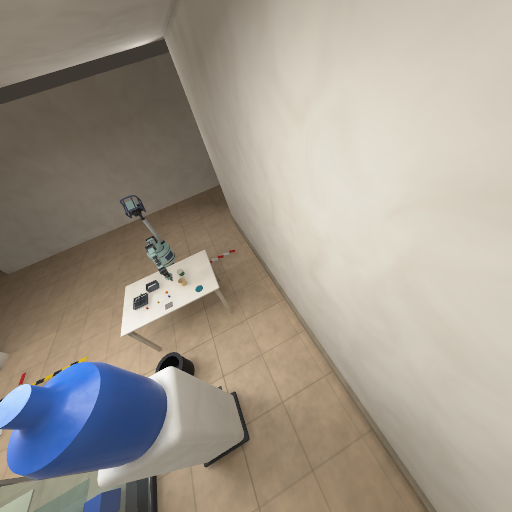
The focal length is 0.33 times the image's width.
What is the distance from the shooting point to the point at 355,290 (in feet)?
3.438

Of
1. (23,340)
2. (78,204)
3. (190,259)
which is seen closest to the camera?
(190,259)

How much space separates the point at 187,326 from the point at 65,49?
11.302 ft

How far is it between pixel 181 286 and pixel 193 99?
2627 millimetres

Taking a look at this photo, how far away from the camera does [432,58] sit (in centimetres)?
38.5

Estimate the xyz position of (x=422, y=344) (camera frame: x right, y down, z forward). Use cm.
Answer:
(67.2, 35.7, 76.9)

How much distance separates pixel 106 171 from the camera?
4.967 m

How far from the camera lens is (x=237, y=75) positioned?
1174mm

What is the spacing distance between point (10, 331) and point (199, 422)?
531.7cm

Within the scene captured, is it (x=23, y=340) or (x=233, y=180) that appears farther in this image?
(x=23, y=340)

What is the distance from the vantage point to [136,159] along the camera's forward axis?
5068 millimetres

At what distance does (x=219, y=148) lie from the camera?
2.575 m

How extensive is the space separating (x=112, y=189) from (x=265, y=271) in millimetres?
4985

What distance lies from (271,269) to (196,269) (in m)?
1.165

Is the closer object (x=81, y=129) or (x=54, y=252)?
(x=81, y=129)

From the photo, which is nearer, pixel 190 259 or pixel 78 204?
pixel 190 259

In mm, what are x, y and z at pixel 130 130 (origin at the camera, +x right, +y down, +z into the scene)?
(-3081, -3081, 4677)

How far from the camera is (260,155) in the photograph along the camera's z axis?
1.408 m

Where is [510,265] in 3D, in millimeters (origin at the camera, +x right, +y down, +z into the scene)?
(559, 21, 419)

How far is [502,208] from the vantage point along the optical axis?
39.0 centimetres

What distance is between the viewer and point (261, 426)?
2.022 meters

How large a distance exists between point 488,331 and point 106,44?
3.836 meters

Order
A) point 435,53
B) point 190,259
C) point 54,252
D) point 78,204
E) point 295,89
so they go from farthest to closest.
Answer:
point 54,252, point 78,204, point 190,259, point 295,89, point 435,53
